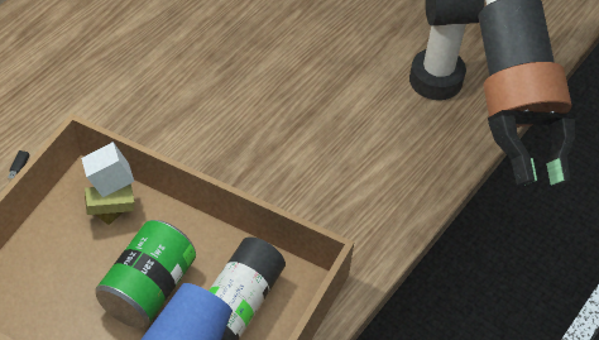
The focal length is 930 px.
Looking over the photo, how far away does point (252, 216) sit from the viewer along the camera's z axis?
44.64 inches

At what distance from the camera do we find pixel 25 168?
44.27 inches

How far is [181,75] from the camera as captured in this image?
4.361 feet

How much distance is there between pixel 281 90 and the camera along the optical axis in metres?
1.319

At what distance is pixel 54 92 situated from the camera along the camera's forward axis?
1.300 m

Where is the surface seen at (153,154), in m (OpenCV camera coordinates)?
(-0.180, -0.019, 1.146)

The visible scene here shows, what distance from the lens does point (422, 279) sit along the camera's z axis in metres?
1.893

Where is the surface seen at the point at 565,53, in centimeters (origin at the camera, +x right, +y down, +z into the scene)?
(38.5, -16.9, 138.4)

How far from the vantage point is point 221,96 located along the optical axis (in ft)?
4.290

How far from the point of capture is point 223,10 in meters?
1.412

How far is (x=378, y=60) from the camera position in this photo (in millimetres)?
1362
